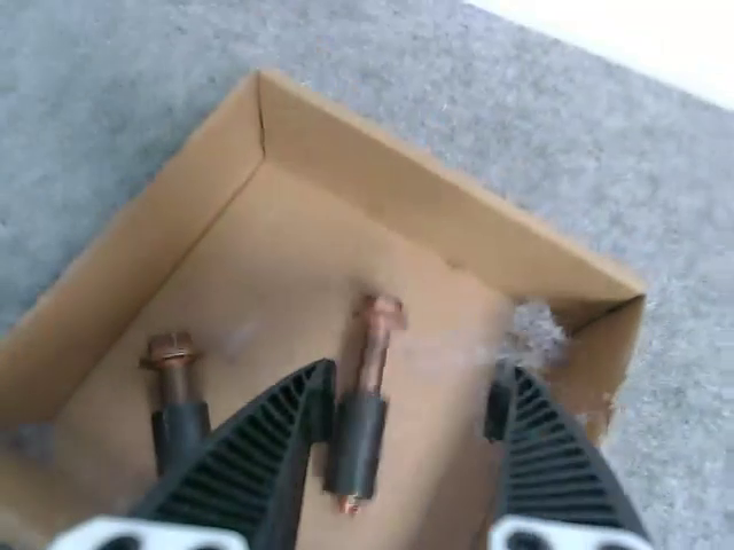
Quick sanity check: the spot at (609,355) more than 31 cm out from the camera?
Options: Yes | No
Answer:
No
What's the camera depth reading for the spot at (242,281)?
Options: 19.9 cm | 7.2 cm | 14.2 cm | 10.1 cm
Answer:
19.9 cm
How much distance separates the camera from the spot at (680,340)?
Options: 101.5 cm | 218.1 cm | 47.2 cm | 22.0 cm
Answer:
22.0 cm
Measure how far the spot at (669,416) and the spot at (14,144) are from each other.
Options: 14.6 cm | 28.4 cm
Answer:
28.4 cm
